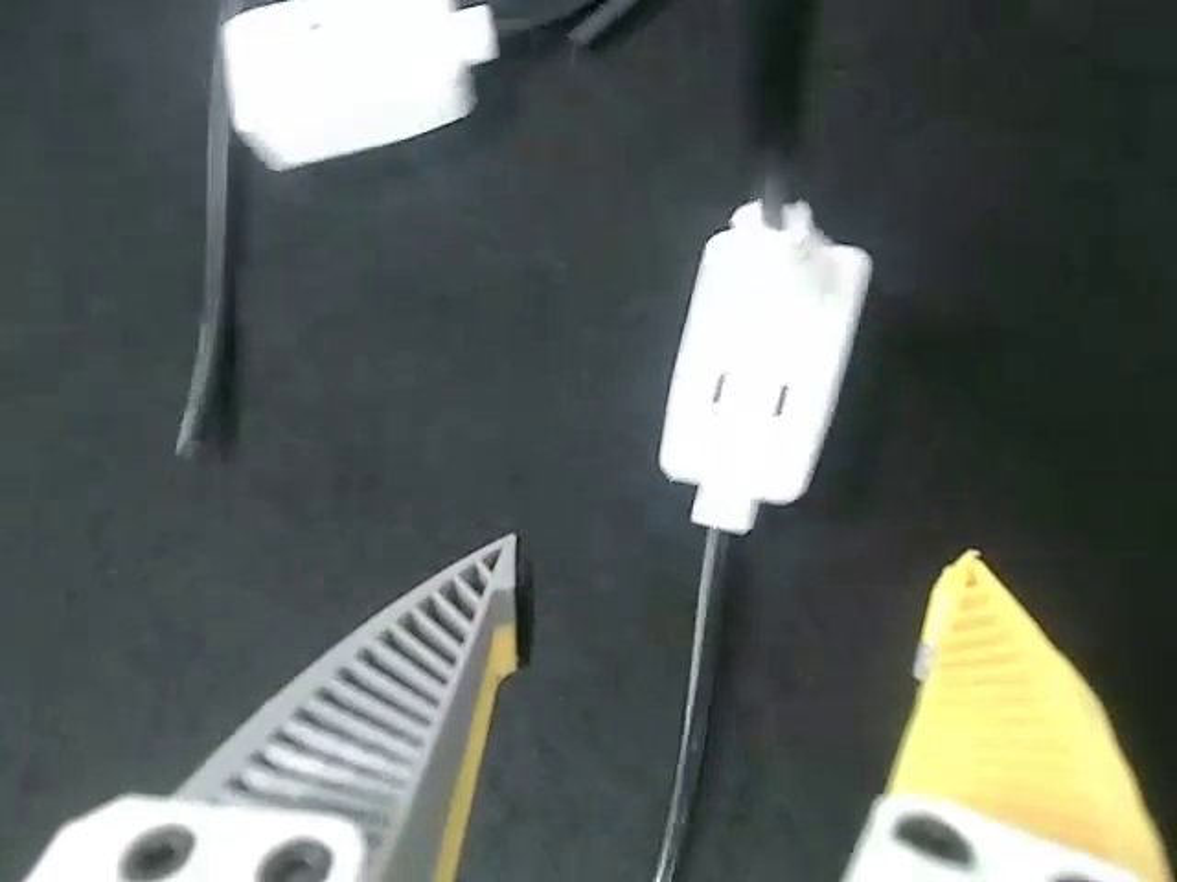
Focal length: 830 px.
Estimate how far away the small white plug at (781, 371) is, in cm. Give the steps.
True span ≈ 2.8 cm
Edge pixels: (680, 345), (839, 386)
Span in the image = √((839 - 680)² + (386 - 345)²) = 164 px
Distance from the camera = focal length · true span / span in the image = 830 · 2.8 / 164 = 14.2 cm
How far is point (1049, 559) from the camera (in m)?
0.159
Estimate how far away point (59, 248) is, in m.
0.213
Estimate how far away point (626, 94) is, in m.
0.182
